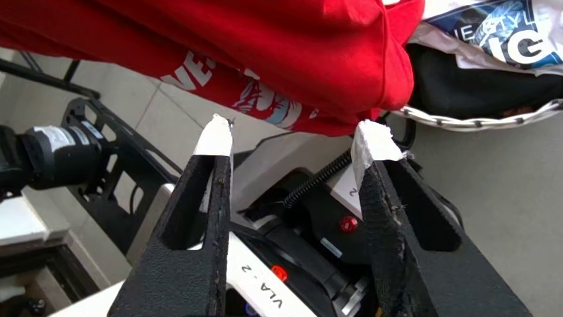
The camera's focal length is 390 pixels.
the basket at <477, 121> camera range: 48.6 centimetres.
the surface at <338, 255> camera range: 66.6 centimetres.
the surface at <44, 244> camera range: 127.4 centimetres.
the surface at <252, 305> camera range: 41.1 centimetres.
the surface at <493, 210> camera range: 78.4 centimetres.
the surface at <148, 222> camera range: 51.8 centimetres.
